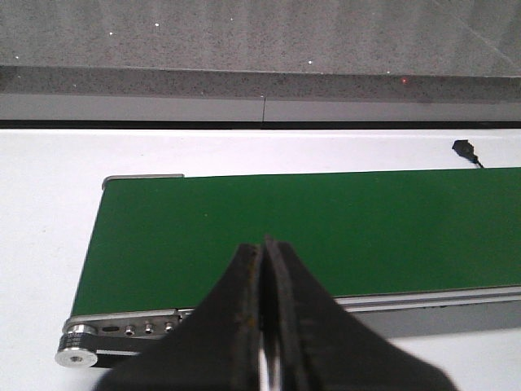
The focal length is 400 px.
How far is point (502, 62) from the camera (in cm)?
60.9
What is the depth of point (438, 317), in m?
0.384
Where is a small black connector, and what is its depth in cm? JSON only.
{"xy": [464, 148], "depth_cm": 58.6}
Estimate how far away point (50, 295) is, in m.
0.382
